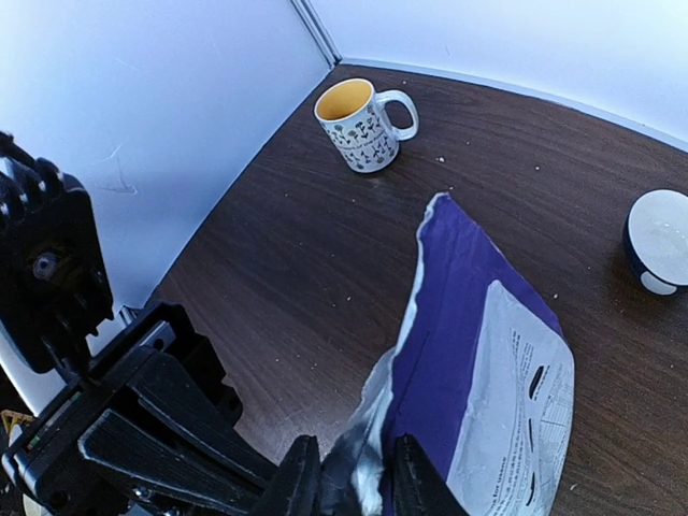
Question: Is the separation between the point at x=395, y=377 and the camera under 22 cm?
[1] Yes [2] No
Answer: 1

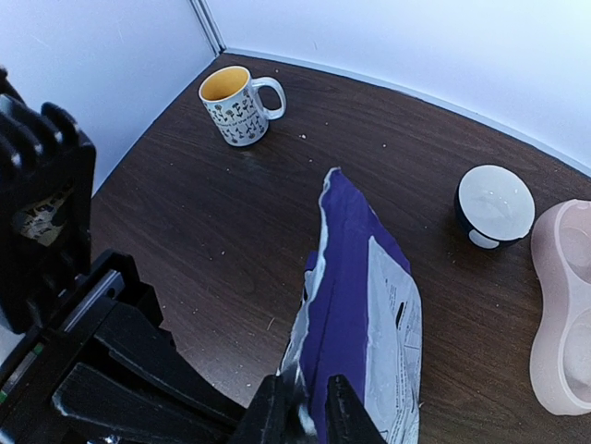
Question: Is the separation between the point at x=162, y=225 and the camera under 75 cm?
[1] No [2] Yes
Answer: 2

